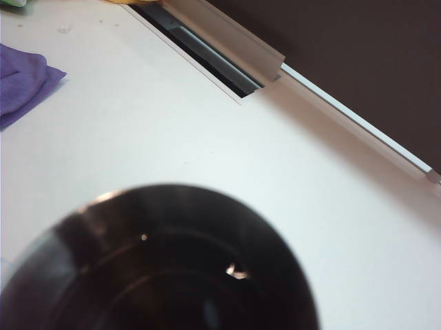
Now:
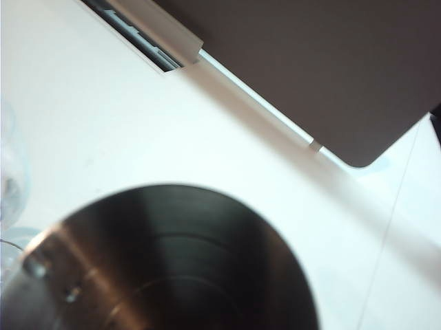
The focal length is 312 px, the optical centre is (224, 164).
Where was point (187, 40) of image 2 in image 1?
[267, 55]
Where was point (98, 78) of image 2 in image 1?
[170, 117]
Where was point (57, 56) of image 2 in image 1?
[130, 95]
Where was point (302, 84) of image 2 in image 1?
[418, 103]
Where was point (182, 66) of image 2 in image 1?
[261, 86]
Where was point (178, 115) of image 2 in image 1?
[258, 151]
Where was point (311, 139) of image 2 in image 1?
[428, 169]
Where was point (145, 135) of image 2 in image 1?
[220, 182]
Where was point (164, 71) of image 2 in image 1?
[241, 96]
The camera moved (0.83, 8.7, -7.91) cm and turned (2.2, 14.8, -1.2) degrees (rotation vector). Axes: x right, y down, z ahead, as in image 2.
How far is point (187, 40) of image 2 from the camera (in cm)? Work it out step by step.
In image 1: (267, 55)
Lens distortion: small
Without the rotation = (267, 55) rotated by (-2.2, -14.8, 1.2) degrees = (188, 69)
Disparity in y = 69 - 40 = 29 px
Pixels from centre = 69 - 164 = -95 px
Depth = (focal length * move down - pixels from centre * move ahead) / disparity = (312 * 8.7 - (-95) * (-7.91)) / 29 = (2714.4 - 751.45) / 29 = 1962.95 / 29 = 67.7 cm
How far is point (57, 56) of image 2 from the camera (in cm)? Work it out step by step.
In image 1: (130, 95)
Lens distortion: small
Without the rotation = (130, 95) rotated by (-2.2, -14.8, 1.2) degrees = (35, 97)
Disparity in y = 97 - 56 = 41 px
Pixels from centre = 97 - 164 = -67 px
Depth = (focal length * move down - pixels from centre * move ahead) / disparity = (312 * 8.7 - (-67) * (-7.91)) / 41 = (2714.4 - 529.97) / 41 = 2184.43 / 41 = 53.3 cm
